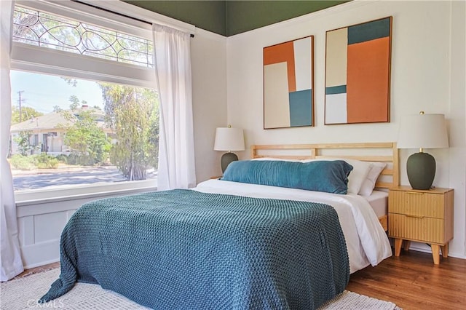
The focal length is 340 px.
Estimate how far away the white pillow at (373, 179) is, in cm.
330.3
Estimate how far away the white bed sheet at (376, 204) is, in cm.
313.3
